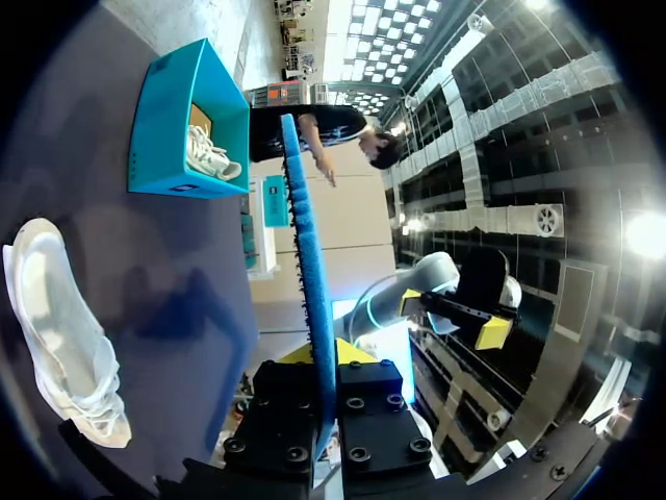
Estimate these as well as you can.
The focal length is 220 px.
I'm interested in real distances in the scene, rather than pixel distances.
The estimated distance from pixel column 500, row 158 to pixel column 458, row 236 is 2.3 m.
Judging by eye, pixel column 427, row 369 is 5.6 m from the camera.
From the lens, pixel column 278, row 321 is about 2.2 m away.
